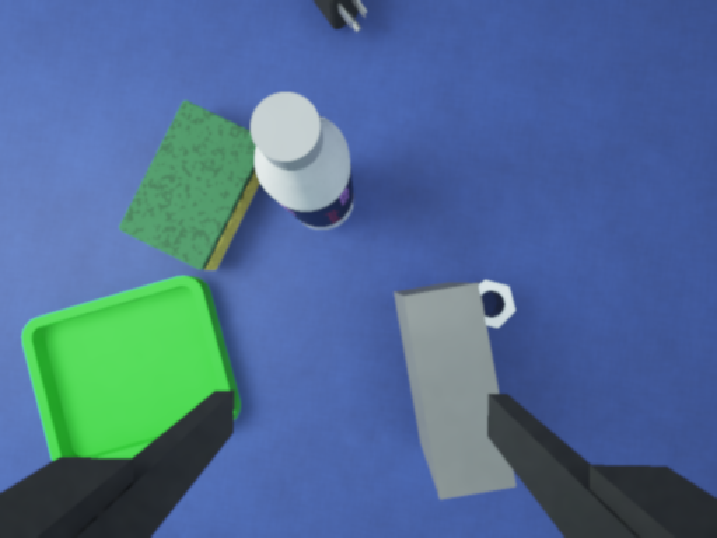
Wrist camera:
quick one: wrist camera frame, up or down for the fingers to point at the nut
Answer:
up
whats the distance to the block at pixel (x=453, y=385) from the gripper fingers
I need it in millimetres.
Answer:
78
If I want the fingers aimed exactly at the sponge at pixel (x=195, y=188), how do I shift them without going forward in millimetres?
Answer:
left 123 / up 122
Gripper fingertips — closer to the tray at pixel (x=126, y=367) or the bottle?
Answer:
bottle
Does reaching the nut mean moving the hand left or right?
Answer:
right
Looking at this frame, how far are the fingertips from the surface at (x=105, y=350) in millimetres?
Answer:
238
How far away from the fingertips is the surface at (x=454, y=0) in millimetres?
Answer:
320
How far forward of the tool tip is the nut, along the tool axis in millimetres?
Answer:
114
